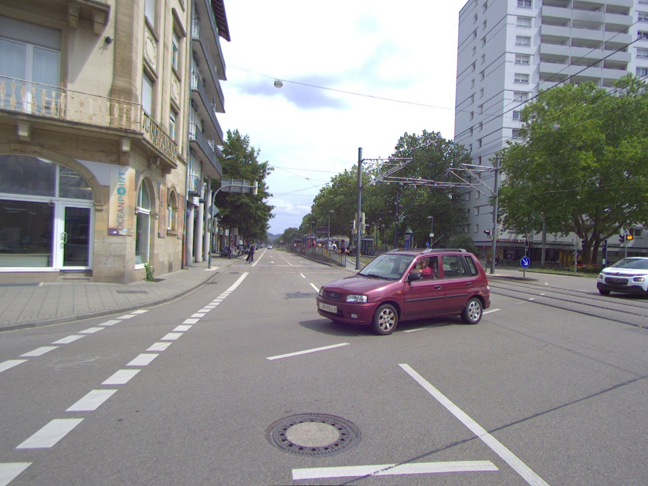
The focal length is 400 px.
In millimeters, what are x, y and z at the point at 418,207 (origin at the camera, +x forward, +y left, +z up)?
(66895, -15794, 5591)

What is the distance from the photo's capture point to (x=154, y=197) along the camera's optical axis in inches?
646

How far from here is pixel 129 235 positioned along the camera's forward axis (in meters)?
13.7

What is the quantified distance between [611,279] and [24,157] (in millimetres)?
20517

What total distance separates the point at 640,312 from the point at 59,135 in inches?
663

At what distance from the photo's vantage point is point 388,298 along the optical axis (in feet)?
23.7

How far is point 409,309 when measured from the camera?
742 cm

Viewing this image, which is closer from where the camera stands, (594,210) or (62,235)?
(62,235)

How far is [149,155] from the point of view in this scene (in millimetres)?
15120

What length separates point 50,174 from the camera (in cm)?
1222

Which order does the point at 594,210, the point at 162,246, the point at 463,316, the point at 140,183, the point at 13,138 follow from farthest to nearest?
the point at 594,210
the point at 162,246
the point at 140,183
the point at 13,138
the point at 463,316

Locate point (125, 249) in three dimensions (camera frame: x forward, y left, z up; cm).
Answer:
(1333, 668, -20)

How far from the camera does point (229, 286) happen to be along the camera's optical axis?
48.3 feet

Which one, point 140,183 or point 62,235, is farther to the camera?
point 140,183

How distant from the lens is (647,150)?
37.6 metres

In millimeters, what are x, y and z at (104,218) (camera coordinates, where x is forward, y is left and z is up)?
(12842, 7098, 775)

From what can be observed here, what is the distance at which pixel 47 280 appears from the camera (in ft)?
39.1

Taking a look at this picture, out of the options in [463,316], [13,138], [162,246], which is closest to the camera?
[463,316]

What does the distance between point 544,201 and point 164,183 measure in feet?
139

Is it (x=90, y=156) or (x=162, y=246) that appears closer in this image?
(x=90, y=156)

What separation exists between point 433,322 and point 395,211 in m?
63.6

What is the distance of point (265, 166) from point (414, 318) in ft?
126

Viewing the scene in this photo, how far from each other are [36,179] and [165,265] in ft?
23.6
